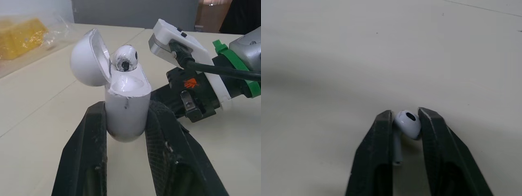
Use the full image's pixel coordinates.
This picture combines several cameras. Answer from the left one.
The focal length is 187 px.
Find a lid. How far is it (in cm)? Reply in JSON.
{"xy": [89, 56], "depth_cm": 7.2}
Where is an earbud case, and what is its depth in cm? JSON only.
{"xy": [126, 97], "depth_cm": 7.4}
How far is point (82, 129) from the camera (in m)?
0.073
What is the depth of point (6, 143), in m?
0.235
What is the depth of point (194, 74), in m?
0.178
